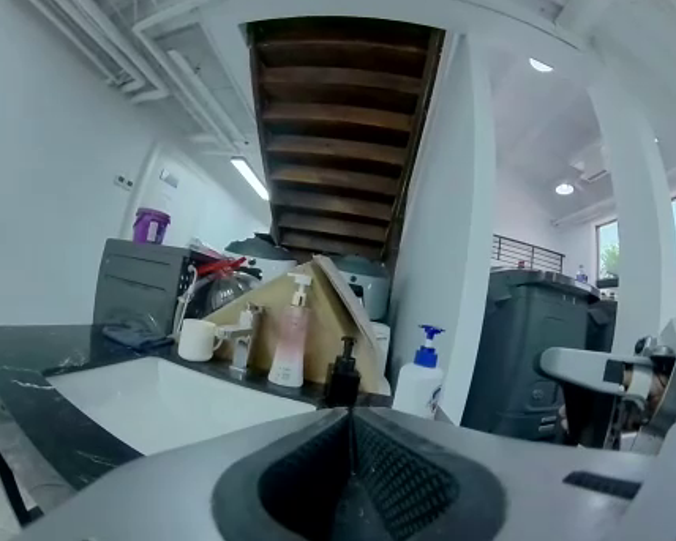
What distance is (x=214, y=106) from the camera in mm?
1893

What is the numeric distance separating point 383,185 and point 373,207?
0.260 metres

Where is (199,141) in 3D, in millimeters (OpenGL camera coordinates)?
(-1644, 1573, -2501)

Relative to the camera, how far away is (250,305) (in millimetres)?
563

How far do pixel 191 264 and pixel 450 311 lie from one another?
0.996 metres

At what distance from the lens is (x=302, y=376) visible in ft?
1.704

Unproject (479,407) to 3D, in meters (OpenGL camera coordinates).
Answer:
(0.586, -0.561, -0.796)

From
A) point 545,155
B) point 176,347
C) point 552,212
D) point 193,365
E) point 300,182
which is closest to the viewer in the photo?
point 193,365

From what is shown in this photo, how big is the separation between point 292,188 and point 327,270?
199.8cm

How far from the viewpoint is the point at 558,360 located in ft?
0.507

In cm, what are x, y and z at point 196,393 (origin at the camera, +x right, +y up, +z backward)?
(-32.0, -26.8, -44.9)

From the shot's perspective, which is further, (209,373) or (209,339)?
(209,339)

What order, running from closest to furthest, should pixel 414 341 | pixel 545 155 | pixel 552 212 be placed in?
pixel 414 341
pixel 545 155
pixel 552 212

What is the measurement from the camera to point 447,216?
43.31 inches

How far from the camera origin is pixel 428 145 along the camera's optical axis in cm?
185.3

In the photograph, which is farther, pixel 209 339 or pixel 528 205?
pixel 528 205

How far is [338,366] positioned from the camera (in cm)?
49.1

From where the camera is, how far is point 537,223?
4467mm

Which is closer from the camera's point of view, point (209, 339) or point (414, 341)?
point (209, 339)

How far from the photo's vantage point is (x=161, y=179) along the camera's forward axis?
7.464 ft

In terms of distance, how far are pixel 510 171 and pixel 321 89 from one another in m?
4.350

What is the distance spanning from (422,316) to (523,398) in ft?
2.102

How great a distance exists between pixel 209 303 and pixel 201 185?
2.787 metres
